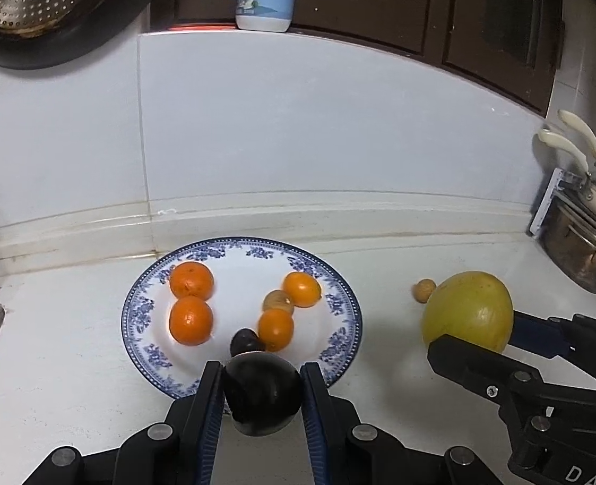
Prompt: Estimate how far the plate located at (339, 294) lies from the oranges located at (190, 320) in the physical scene. Measure in inches. Round it. Answer in JSON.
Response: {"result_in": 6}

Prompt: Please compute the straight-line distance between pixel (240, 74) and the dark plum located at (262, 396). Measure in inches. Round it. Answer in JSON.
Response: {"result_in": 12}

Prompt: what is distance of pixel (506, 368) to the camera
Measure in inches. Round it. Answer in JSON.
Response: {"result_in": 4}

Prompt: How much distance separates the camera from pixel (324, 319)? Measure in inches. Round it. Answer in JSON.
Response: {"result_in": 11}

Prompt: What depth would a depth sensor at the camera report for the plate located at (339, 294)? Measure in inches. Round it. Answer in JSON.
Response: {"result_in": 12}

Prompt: is the dark plum located at (262, 396) closer than 5 inches to the camera
Answer in JSON.
Response: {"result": true}

Prompt: Which of pixel (240, 74) and the oranges located at (190, 320) is at the front, depth-wise? Answer in JSON.
Response: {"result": "oranges located at (190, 320)"}

Prompt: What's the 3D distance pixel (324, 319) to pixel (506, 368)? Measure in inches. Round it. Answer in JSON.
Response: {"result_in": 8}

